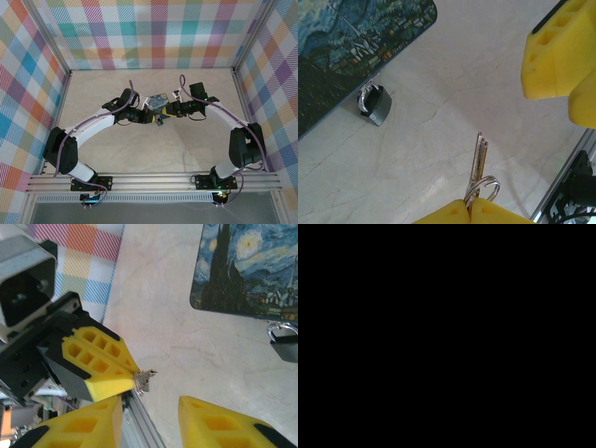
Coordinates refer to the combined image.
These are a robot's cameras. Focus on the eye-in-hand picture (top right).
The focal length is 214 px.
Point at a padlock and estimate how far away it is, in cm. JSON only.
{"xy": [375, 104], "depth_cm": 18.7}
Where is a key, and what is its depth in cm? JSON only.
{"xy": [478, 155], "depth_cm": 9.4}
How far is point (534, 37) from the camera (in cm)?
11.9
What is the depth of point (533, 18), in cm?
41.3
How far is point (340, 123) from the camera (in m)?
0.194
